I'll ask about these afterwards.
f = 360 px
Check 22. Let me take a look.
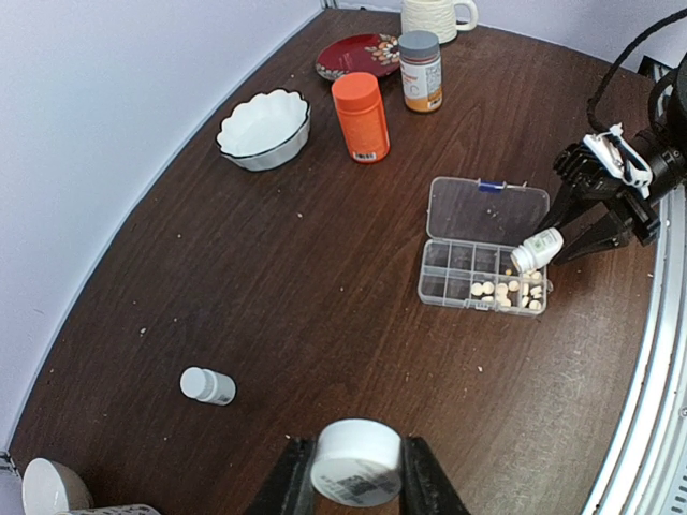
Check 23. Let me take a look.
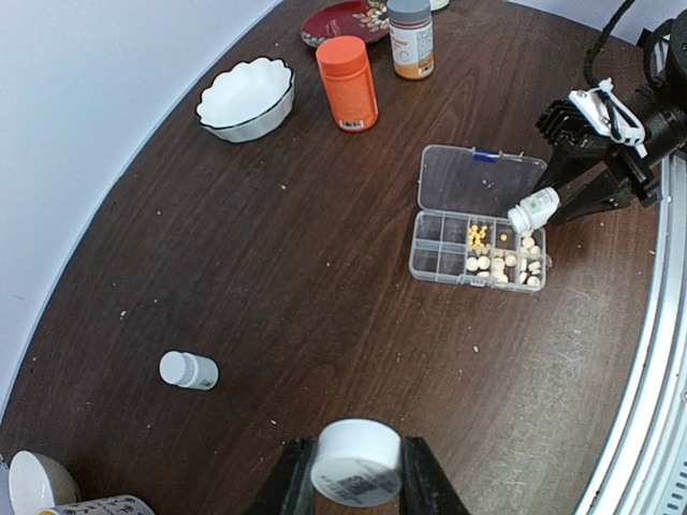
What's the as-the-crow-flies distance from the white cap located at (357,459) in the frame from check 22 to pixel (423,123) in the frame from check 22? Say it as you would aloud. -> Forty-six centimetres
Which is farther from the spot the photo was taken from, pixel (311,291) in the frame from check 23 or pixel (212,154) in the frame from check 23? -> Pixel (212,154) in the frame from check 23
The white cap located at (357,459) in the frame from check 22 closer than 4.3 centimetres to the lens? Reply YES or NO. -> NO
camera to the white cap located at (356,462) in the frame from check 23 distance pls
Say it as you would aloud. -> Eight centimetres
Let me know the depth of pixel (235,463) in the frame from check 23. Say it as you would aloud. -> Thirty centimetres
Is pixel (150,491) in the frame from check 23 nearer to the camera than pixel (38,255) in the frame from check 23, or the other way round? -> Pixel (150,491) in the frame from check 23
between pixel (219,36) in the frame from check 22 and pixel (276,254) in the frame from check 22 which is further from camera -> Pixel (219,36) in the frame from check 22
